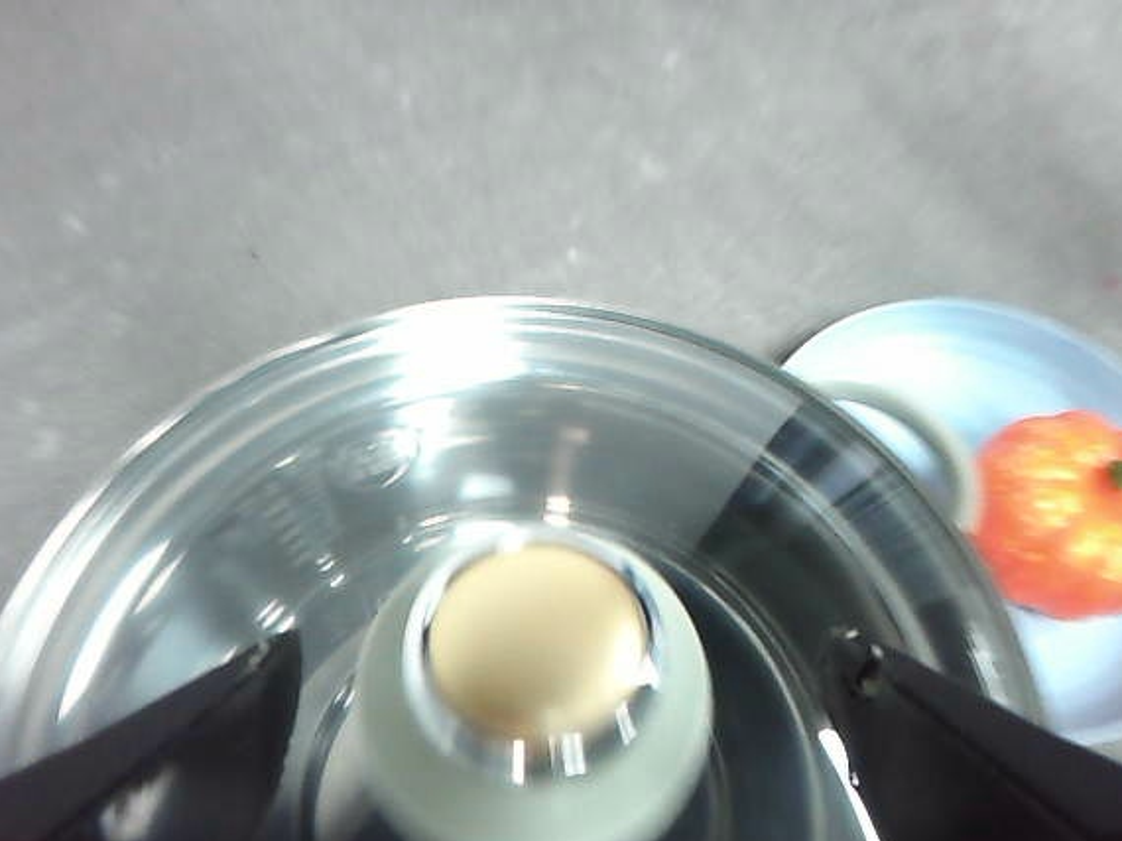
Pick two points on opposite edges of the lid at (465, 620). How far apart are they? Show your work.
Real size ≈ 24.0 cm
Endpoints: (2, 615), (1008, 628)
Size in the image = √((1008 - 2)² + (628 - 615)²) = 1006 px
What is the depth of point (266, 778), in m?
0.118
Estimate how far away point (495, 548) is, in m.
0.163
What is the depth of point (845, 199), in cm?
47.7
